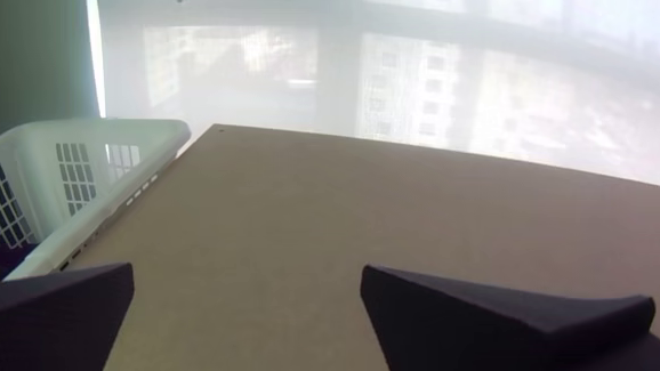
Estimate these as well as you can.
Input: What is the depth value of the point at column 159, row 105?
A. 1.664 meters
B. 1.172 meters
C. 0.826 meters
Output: C
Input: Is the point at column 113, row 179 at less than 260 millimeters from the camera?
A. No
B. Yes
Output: A
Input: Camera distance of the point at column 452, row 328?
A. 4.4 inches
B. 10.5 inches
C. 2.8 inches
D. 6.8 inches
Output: C
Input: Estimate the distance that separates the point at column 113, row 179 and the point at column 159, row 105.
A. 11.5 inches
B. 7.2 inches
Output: A
